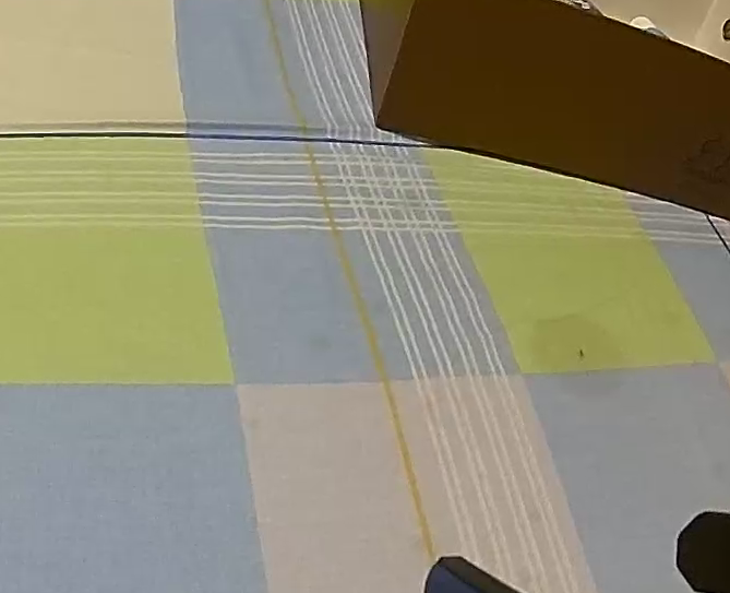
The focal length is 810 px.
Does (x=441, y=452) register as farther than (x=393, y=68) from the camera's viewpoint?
No

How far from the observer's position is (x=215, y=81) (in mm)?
500

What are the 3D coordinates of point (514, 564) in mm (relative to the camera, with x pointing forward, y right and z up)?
(332, 68, -111)

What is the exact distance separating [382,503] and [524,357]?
124 mm

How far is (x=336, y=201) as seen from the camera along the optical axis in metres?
0.45

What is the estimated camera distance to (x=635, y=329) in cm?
45.7

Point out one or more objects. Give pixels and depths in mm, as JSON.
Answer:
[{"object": "checked tablecloth", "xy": [75, 330], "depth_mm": 347}]

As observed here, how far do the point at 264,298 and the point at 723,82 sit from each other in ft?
1.07

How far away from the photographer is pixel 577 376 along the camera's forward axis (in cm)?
41.8

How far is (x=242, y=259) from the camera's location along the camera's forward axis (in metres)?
0.40

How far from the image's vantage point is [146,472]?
0.31 meters

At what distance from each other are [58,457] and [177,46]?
314mm

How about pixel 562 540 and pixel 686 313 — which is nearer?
pixel 562 540

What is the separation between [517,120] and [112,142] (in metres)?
0.25

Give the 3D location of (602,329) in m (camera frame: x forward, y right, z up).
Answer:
(0.448, 0.136, -0.016)

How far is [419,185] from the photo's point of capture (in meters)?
0.49

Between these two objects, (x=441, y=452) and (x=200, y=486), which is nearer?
(x=200, y=486)

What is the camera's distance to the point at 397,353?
0.39 m
